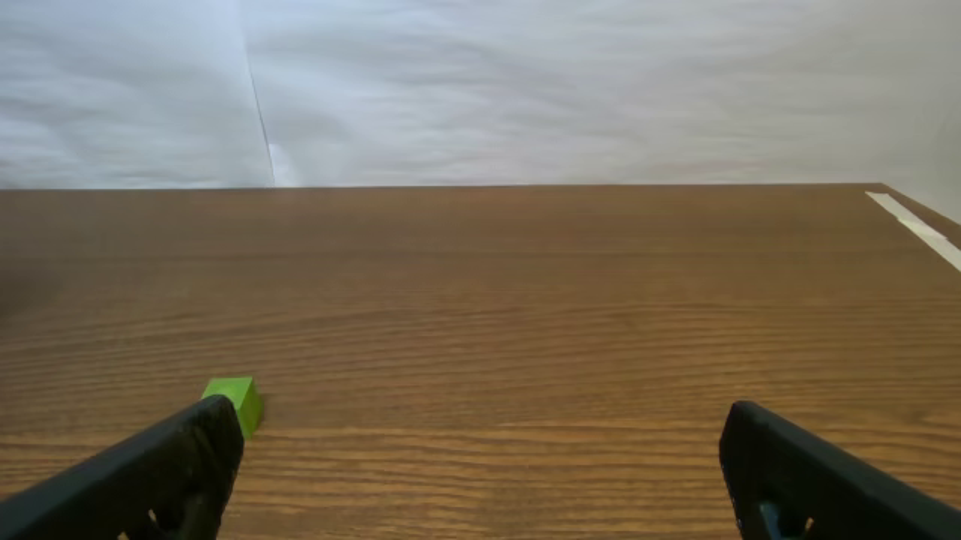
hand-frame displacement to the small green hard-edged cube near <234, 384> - left 155 mm, down 132 mm, forward 161 mm
